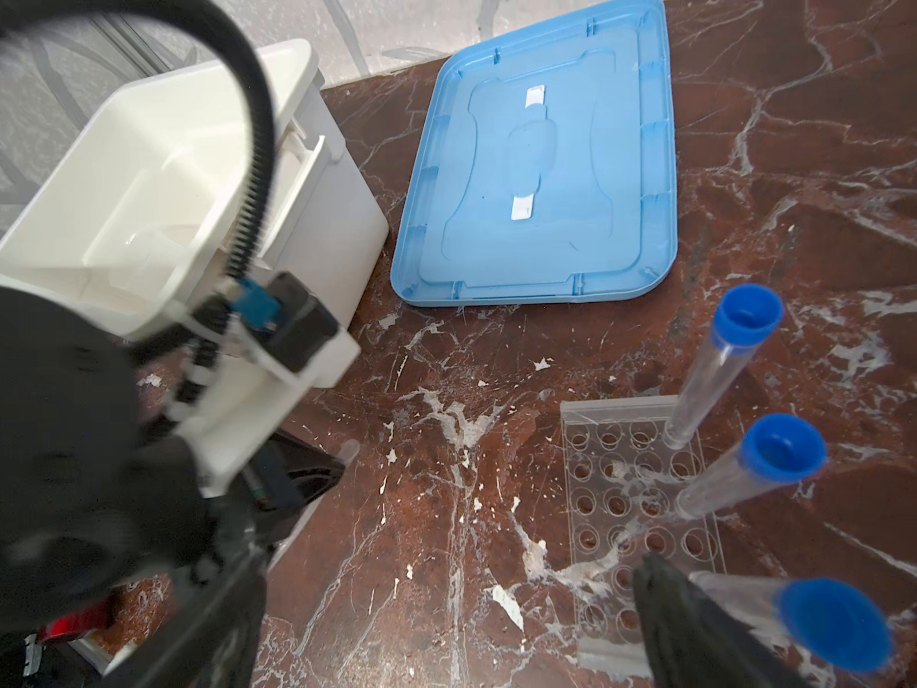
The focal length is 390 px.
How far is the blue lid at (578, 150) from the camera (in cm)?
38.8
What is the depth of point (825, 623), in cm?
8.9
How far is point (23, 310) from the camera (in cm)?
9.8
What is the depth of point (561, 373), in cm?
29.9
